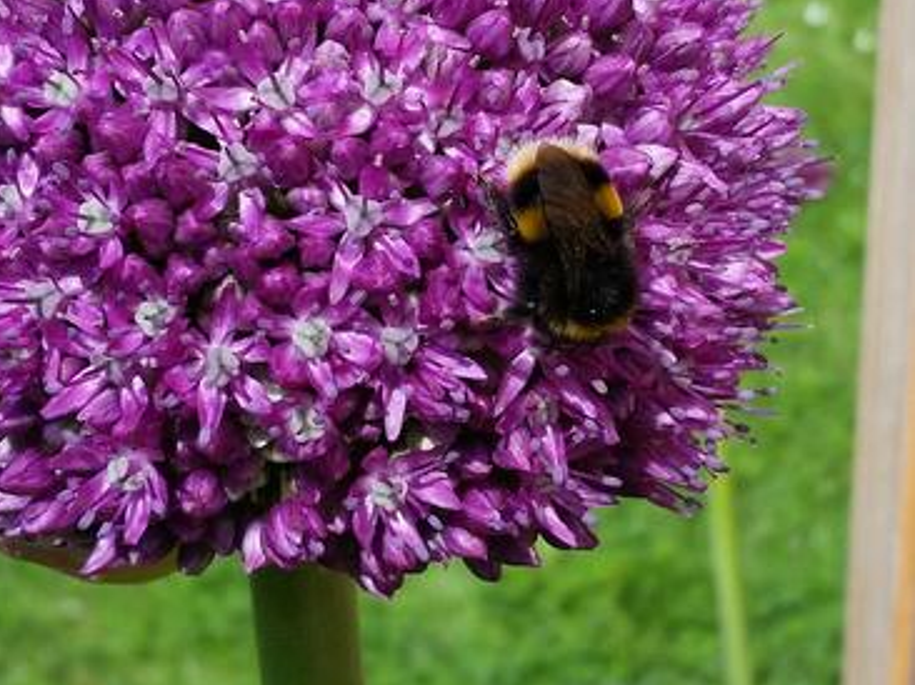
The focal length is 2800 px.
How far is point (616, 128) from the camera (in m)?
0.260
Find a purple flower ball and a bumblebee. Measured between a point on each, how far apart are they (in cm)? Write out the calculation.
Purple flower ball: at (263, 141), depth ~ 25.2 cm
Bumblebee: at (568, 241), depth ~ 25.2 cm
Difference across the image ~ 2.9 cm
Depth difference = 25.2 - 25.2 = 0.0 cm
Distance = sqrt(difference across the image**2 + depth difference**2) = sqrt(2.9**2 + 0.0**2) = 2.9 cm
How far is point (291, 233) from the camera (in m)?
0.254
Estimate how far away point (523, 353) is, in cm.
25.5
